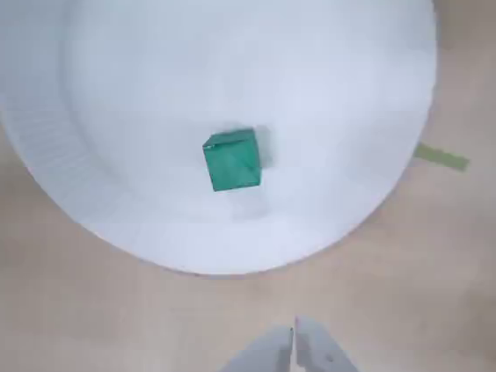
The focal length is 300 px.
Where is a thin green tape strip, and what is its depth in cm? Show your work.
Location: (442, 157)
Opposite edges: (416, 149), (467, 166)
Apparent size = √((467 - 416)² + (166 - 149)²) = 54 px
Real size ≈ 2.5 cm
Distance = focal length × real size / apparent size = 300 × 2.5 / 54 = 13.9 cm
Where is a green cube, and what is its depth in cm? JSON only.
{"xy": [232, 159], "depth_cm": 12.0}
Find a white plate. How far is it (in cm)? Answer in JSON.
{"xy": [95, 187], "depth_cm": 14.8}
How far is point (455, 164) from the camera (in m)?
0.135
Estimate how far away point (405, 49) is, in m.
0.115
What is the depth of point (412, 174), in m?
0.137
